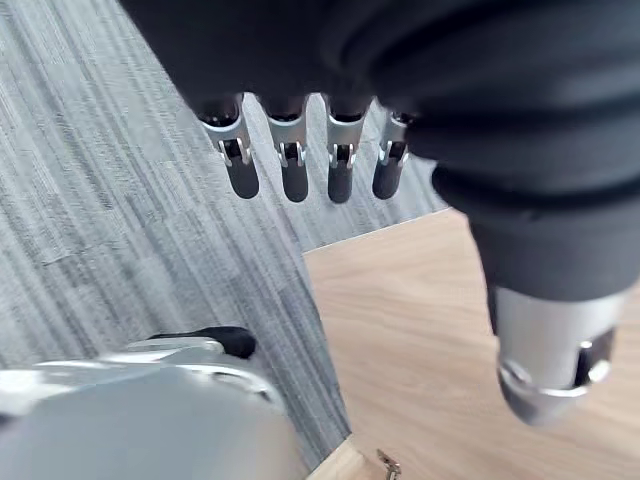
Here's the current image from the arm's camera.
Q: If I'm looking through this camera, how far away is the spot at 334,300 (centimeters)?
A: 56.4
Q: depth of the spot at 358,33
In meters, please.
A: 0.045
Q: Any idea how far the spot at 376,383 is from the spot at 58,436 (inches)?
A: 18.2
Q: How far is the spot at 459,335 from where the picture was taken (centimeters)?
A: 33.6
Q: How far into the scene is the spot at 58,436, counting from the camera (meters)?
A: 0.116
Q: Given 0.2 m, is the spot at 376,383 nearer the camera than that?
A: no
